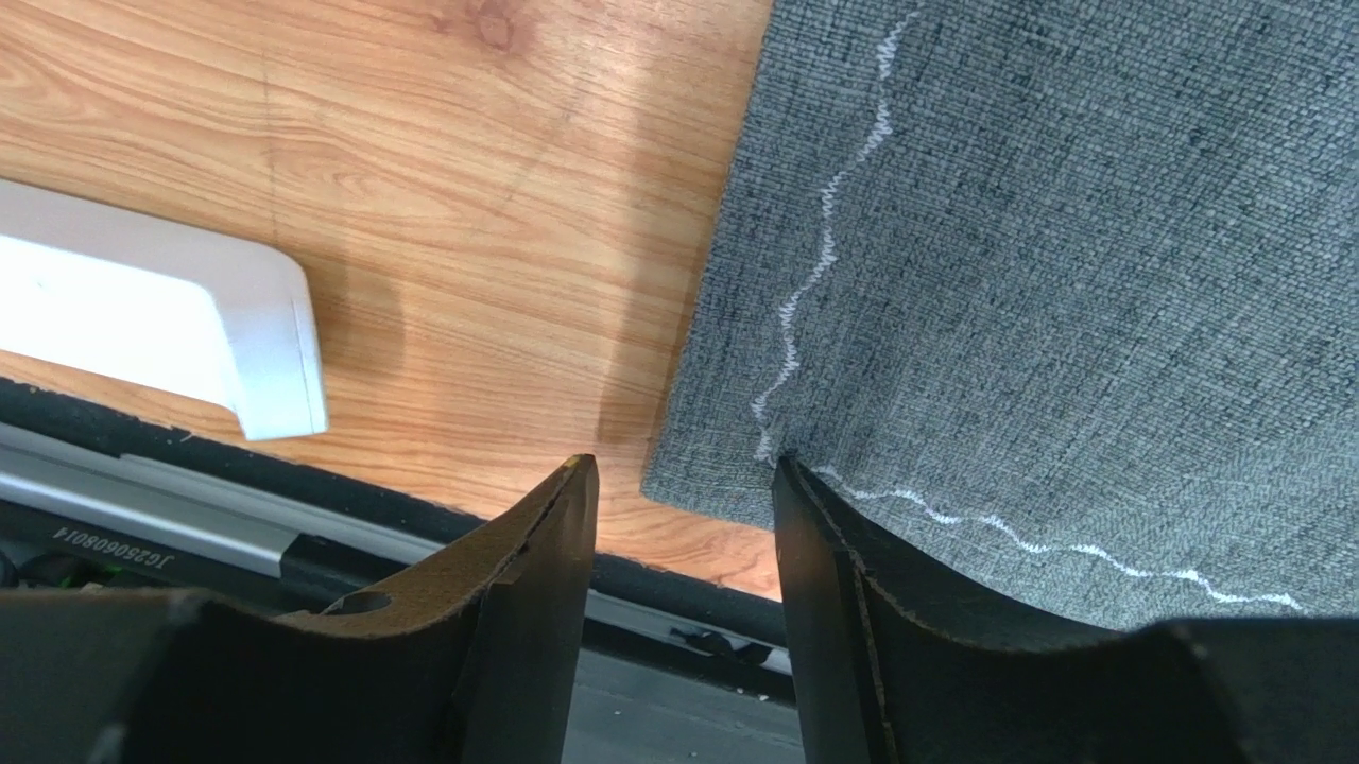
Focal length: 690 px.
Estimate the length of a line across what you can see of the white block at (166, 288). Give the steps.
Physical size ≈ 3.4 cm
Edge pixels: (143, 385), (183, 224)
Size in pixels = √((183 − 143)² + (385 − 224)²) = 166 px
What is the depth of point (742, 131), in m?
0.12
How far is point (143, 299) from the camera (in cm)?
12.7
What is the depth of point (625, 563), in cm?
18.6
